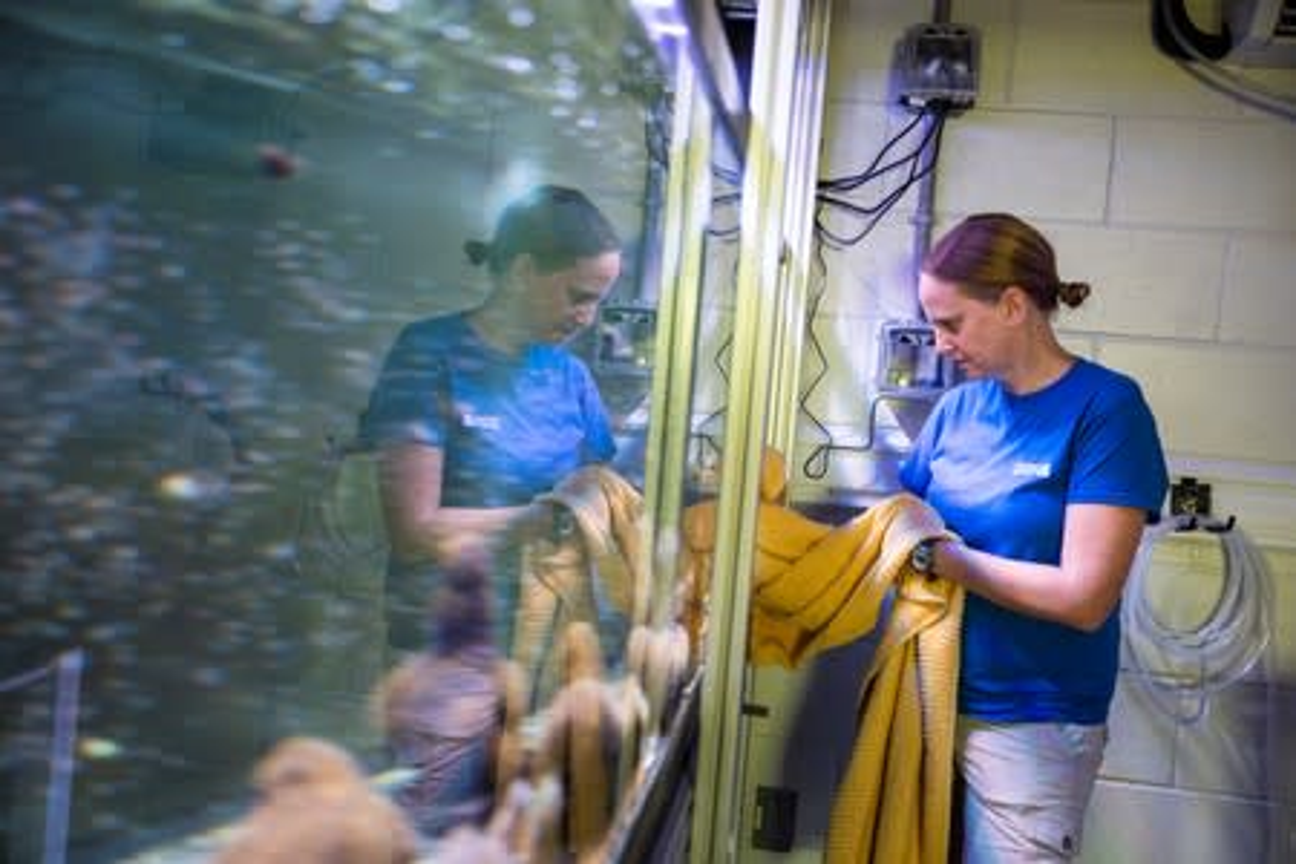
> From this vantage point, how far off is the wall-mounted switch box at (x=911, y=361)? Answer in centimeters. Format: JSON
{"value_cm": 332.7}
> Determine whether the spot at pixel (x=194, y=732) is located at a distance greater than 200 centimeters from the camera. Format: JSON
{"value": false}
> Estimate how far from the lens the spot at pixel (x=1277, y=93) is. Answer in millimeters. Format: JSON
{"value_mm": 3269}
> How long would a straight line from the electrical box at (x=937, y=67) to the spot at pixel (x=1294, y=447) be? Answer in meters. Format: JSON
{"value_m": 1.084}
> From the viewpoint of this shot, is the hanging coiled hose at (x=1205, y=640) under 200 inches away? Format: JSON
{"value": true}
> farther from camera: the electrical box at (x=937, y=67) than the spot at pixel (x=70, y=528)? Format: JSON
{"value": true}
